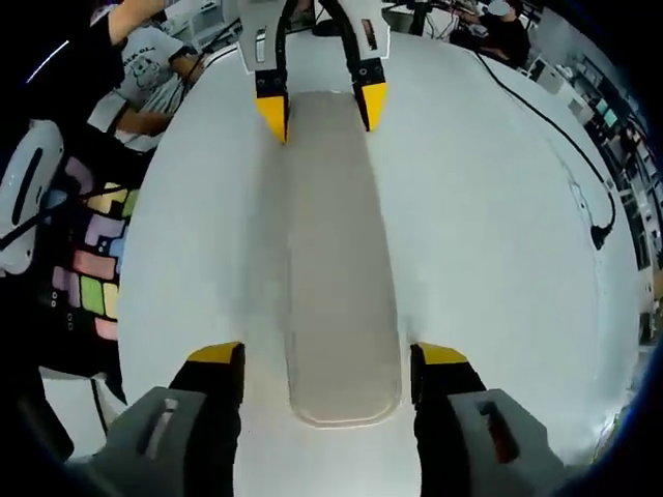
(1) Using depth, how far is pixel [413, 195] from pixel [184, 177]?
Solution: distance from pixel [413, 195] to pixel [184, 177] is roughly 0.202 metres
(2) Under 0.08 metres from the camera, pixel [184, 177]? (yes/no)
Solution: no
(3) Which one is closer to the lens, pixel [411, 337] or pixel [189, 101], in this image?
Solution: Measured from the camera, the closer of pixel [411, 337] and pixel [189, 101] is pixel [411, 337].
